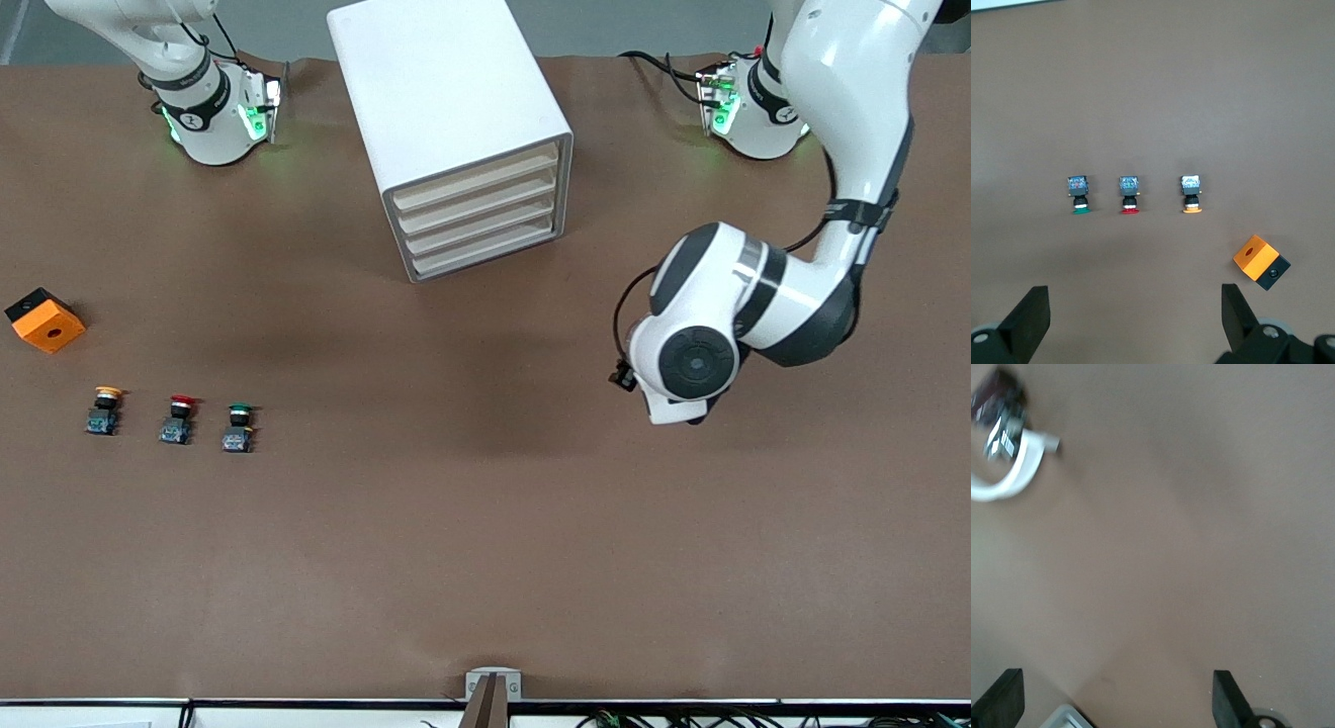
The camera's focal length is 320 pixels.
Give me the range from the camera to the small dark clip near x=995, y=410.
Answer: 12.3 inches
How far is the small dark clip near x=995, y=410 displaced vertically from the end effector's aim, in the end effector frame?
Answer: Up by 7.9 inches
Relative to my gripper, is the small dark clip near x=995, y=410 on the left or the right?
Answer: Left
